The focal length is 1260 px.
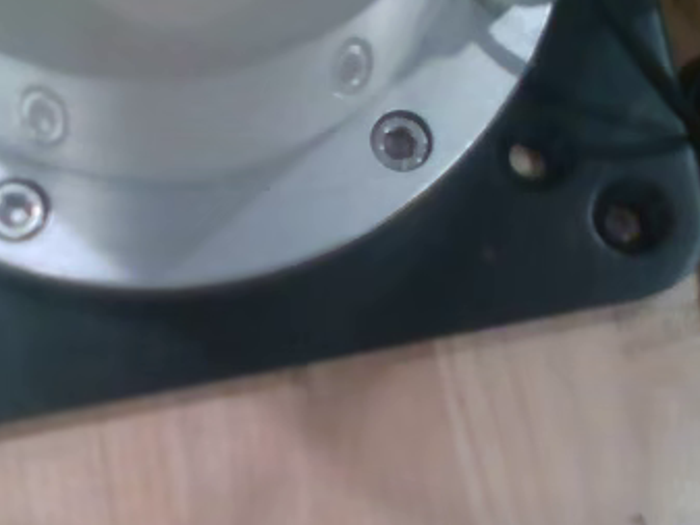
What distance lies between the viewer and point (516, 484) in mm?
185

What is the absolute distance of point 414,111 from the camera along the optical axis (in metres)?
0.179

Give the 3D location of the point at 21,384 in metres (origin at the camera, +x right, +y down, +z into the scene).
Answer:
(-0.046, 0.017, 0.175)

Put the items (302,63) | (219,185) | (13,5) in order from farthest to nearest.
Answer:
(219,185), (302,63), (13,5)

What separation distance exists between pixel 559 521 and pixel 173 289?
66 mm

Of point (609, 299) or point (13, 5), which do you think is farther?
point (609, 299)

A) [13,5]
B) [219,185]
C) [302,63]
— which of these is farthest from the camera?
[219,185]

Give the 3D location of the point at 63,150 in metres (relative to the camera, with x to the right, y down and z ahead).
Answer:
(-0.037, -0.014, 0.163)

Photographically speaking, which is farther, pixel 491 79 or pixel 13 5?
pixel 491 79

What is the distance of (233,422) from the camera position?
7.17 inches

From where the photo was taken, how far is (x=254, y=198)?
17.4cm

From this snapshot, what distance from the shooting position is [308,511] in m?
0.181

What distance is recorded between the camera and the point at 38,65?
0.136m

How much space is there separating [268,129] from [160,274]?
25mm

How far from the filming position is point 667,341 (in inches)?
7.54

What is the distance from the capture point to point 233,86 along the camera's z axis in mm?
147

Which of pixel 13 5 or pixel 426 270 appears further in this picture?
pixel 426 270

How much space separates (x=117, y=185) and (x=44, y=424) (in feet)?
0.120

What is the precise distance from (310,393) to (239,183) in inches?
1.31

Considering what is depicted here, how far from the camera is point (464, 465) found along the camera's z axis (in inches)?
7.28

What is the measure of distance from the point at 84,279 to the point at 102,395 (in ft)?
0.058

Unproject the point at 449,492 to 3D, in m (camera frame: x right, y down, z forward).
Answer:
(0.015, 0.034, 0.184)
